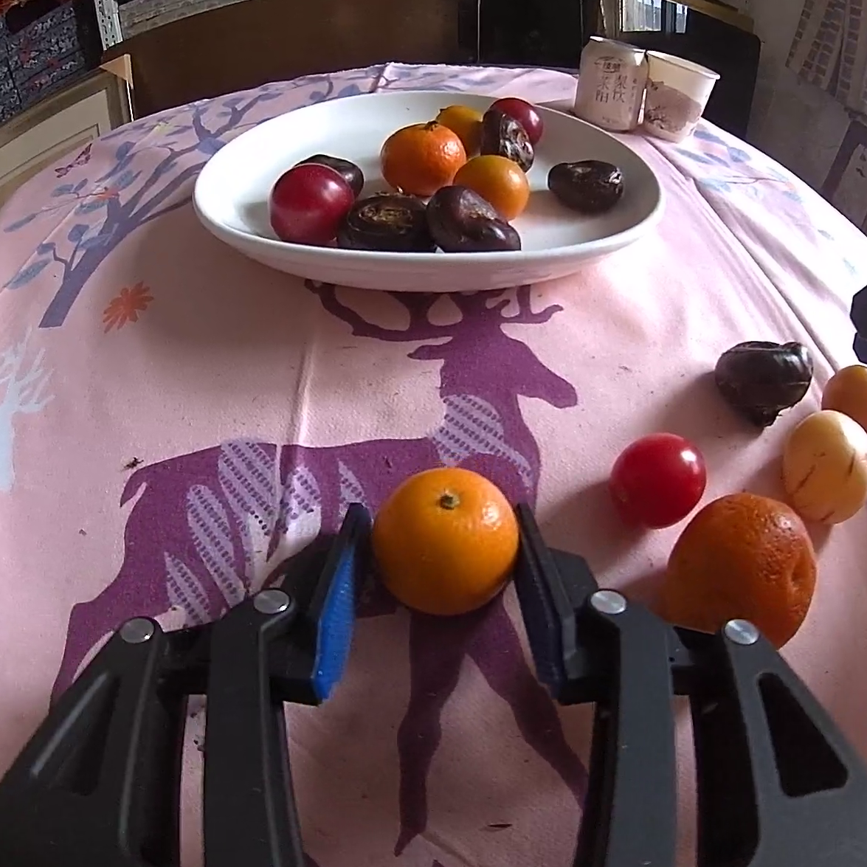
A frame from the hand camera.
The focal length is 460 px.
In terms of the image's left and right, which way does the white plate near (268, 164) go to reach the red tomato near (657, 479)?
Right.

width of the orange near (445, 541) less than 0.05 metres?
Yes.

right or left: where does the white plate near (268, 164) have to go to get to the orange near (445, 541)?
Right.

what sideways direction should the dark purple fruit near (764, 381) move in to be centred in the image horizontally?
Left.

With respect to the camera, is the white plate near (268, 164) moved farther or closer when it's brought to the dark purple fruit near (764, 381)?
Closer.

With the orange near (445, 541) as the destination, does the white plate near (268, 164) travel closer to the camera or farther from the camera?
Closer.

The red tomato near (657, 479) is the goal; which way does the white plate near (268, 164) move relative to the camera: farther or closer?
Closer.

